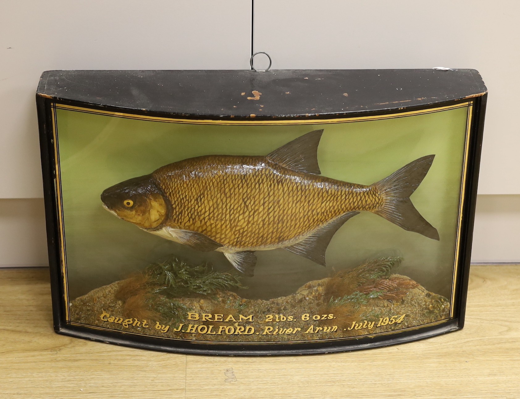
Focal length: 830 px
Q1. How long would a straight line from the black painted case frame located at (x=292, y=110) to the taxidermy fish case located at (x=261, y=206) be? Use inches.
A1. approximately 4.9 in

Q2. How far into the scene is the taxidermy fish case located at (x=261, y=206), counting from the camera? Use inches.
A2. approximately 39.6 in

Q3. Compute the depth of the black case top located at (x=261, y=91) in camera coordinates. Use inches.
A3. approximately 39.4 in

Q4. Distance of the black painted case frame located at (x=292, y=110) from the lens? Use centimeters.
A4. approximately 96.8 cm

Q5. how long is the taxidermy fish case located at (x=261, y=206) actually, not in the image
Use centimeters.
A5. approximately 52.9 cm

